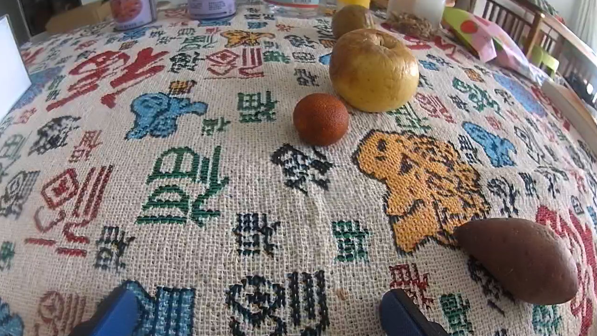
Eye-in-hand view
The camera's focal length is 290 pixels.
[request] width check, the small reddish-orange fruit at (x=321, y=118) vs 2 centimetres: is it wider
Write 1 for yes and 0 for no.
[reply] 1
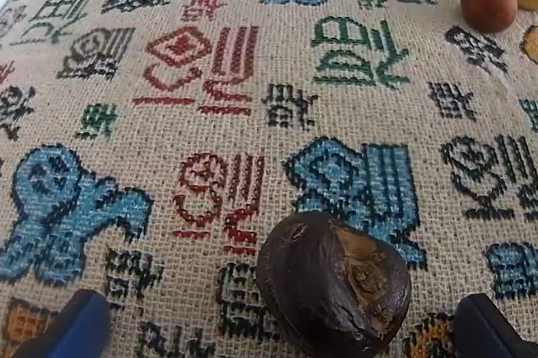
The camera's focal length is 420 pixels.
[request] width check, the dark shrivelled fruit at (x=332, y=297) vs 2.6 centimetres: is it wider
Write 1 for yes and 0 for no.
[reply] 1
